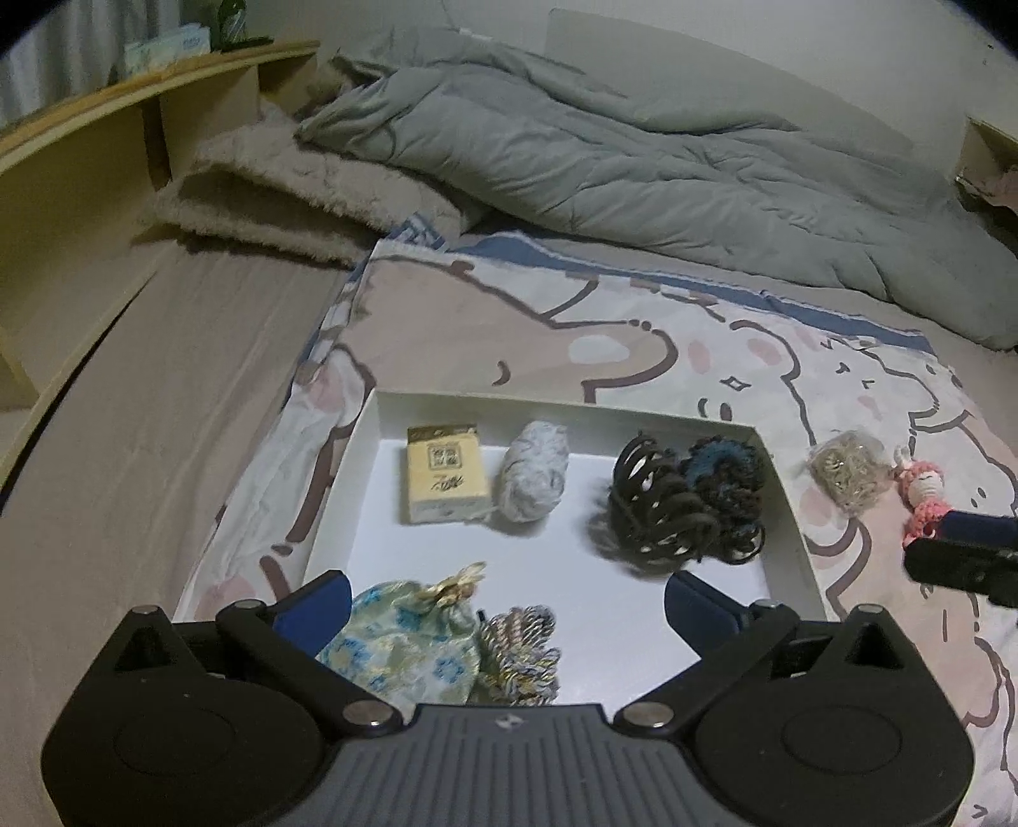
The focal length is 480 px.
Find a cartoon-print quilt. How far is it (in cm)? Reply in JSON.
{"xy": [432, 320], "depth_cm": 46.7}
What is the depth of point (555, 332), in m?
0.49
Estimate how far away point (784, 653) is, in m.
0.08
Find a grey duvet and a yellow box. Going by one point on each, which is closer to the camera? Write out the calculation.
Grey duvet: at (694, 176), depth ≈ 69.0 cm
Yellow box: at (446, 481), depth ≈ 32.0 cm
Compare the depths: 32.0 < 69.0
Closer: yellow box
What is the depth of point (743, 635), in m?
0.08
